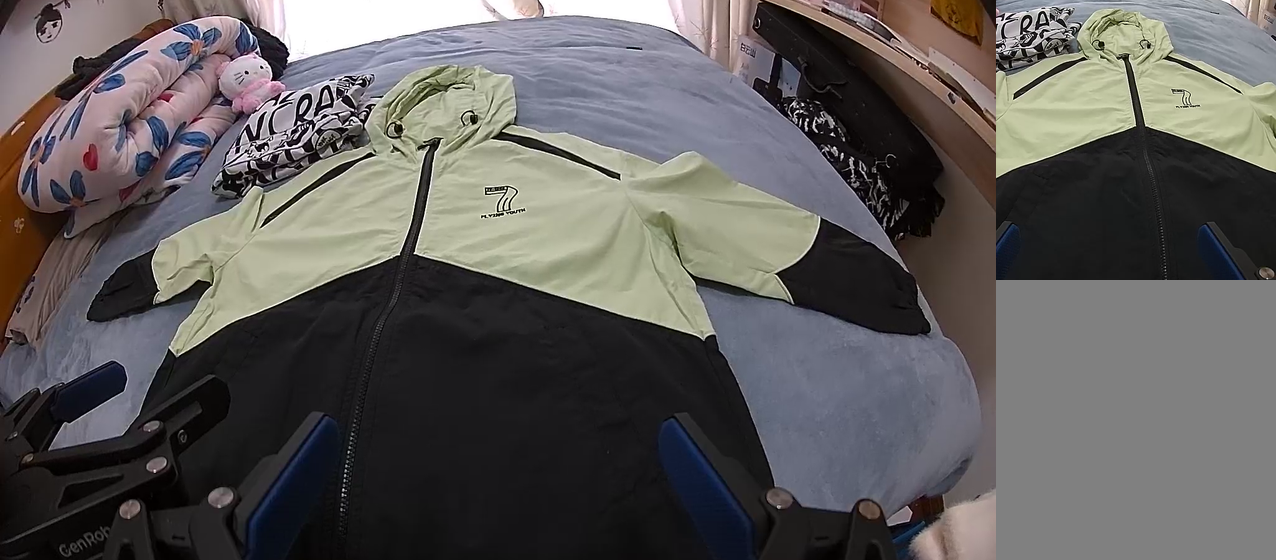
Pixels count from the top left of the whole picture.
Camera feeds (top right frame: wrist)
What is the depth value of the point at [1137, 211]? 25.1 centimeters from the camera.
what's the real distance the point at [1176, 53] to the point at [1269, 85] Roughly 25.6 centimeters in a straight line.
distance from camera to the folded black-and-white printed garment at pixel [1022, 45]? Estimated at 49.7 centimeters.
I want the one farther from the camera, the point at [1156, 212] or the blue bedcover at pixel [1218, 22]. The blue bedcover at pixel [1218, 22] is further away.
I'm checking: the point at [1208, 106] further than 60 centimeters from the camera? no
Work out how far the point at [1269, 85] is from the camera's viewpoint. 49.9 centimeters or so.
